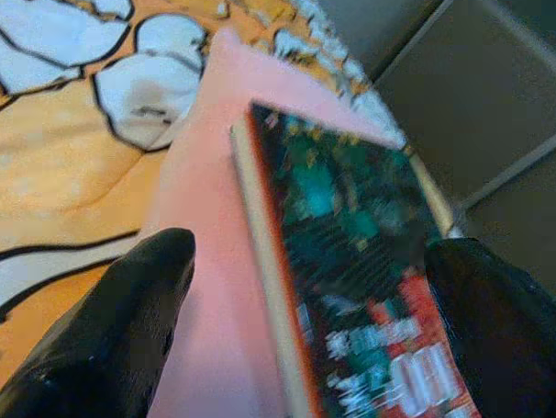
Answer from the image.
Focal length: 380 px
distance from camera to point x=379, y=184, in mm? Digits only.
223
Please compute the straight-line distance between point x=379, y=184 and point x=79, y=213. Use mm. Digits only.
196
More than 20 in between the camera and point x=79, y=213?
no
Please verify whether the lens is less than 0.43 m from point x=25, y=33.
yes
